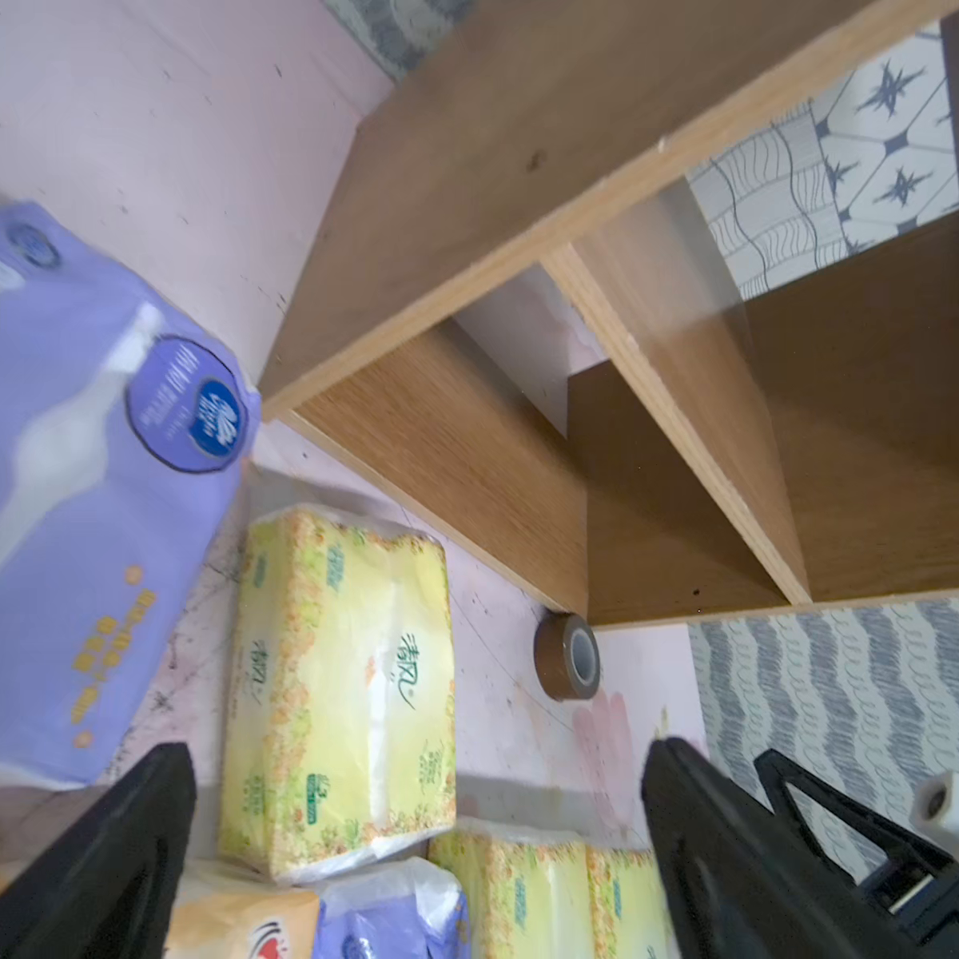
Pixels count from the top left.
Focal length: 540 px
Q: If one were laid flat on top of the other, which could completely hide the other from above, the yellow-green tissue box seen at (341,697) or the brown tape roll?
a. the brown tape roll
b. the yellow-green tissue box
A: b. the yellow-green tissue box
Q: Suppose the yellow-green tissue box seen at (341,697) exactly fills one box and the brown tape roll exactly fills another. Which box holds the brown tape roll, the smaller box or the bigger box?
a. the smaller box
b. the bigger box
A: a. the smaller box
